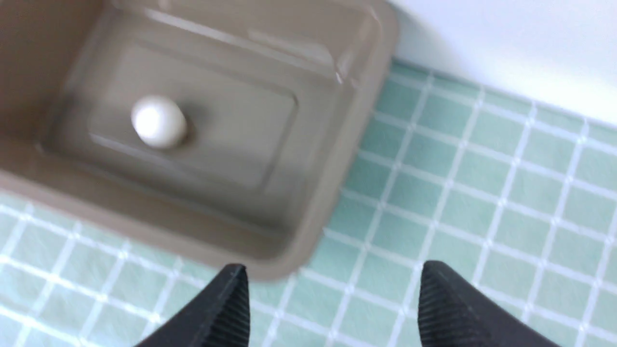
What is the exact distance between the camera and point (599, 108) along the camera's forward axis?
0.349 meters

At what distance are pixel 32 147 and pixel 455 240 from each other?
0.375m

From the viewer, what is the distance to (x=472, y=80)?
0.382 metres

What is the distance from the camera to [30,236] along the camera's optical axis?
38.9 cm

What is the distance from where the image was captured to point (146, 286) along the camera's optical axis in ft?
1.231

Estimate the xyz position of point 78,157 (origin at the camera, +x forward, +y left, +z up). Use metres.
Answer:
(0.396, 0.215, 0.021)

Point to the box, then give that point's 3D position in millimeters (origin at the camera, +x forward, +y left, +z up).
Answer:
(337, 159), at (300, -13, 15)

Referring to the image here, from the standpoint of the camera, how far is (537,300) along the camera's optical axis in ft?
1.186

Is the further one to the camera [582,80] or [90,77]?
[90,77]

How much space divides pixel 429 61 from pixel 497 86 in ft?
0.197

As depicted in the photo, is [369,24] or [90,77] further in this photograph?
[90,77]

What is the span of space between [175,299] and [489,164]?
11.61 inches

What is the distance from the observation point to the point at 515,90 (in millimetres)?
368

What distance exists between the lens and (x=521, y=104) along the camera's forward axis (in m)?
0.390

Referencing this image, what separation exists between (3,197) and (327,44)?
1.063ft

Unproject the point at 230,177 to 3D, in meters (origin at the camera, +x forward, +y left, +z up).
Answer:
(0.388, 0.078, 0.003)

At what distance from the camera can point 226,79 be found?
1.331 feet
